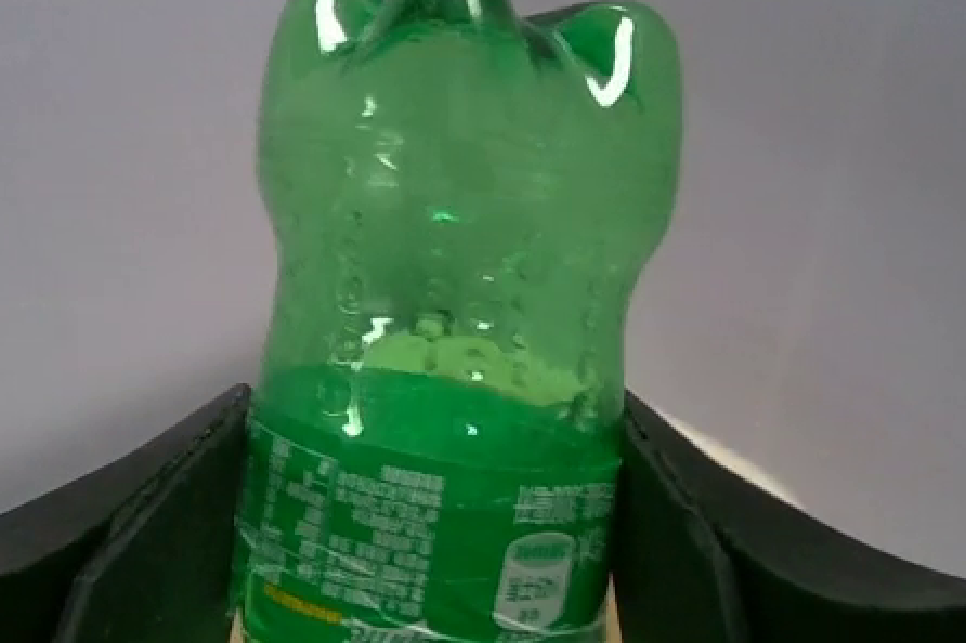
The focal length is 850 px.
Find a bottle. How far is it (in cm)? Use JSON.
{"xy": [471, 161], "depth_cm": 11.6}
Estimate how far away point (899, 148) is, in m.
0.359
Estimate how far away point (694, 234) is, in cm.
48.1
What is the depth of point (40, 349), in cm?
61.3
